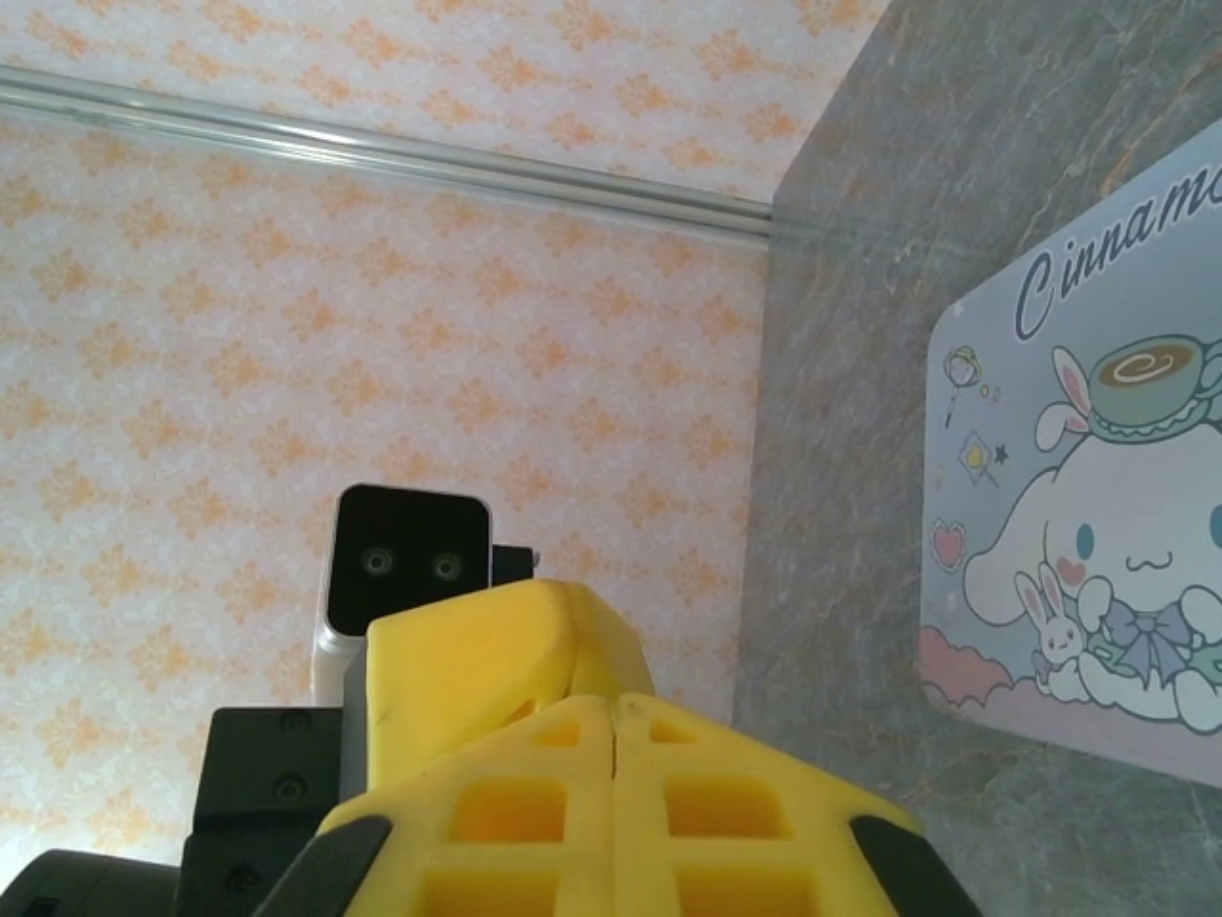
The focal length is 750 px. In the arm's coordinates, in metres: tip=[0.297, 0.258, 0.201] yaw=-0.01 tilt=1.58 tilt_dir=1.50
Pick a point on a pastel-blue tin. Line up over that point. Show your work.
Pastel-blue tin: pixel (1089, 516)
Where the gripper would land: right of the picture
Offset right in the picture ≈ 0.008 m, ignoring height (the point only appears left of the landing spot because of the viewpoint)
Offset up in the picture ≈ 0.078 m
Picture right, in the arm's axes = (cos(yaw), sin(yaw)) = (cos(-0.01), sin(-0.01)) = (1.000, -0.010)
Picture up, in the arm's axes = (-sin(yaw), cos(yaw)) = (0.010, 1.000)
Move = offset right · picture right + offset up · picture up = 0.008 · (1.000, -0.010) + 0.078 · (0.010, 1.000) = (0.009, 0.078) m
Goal = tip + move = (0.297, 0.258) + (0.009, 0.078) = (0.306, 0.336) m
Distance to move = √(0.009² + 0.078²) = 0.079 m
Lined up to begin with (within 0.02 m)? 0.079 ≥ 0.02, so no
